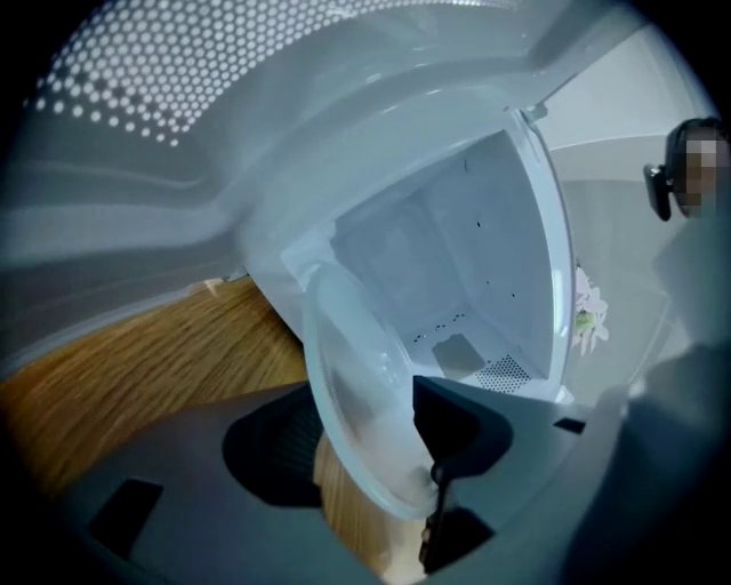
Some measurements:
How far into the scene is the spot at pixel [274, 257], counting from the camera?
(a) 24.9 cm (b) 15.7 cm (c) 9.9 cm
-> c
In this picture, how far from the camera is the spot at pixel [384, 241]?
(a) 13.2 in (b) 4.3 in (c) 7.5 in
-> a
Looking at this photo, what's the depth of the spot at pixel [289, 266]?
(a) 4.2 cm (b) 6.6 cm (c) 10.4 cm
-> c
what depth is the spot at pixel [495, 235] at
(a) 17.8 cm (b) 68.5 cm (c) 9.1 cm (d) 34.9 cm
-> a
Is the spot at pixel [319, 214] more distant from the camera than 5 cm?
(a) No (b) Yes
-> b
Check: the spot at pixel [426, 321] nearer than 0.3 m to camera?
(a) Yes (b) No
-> b
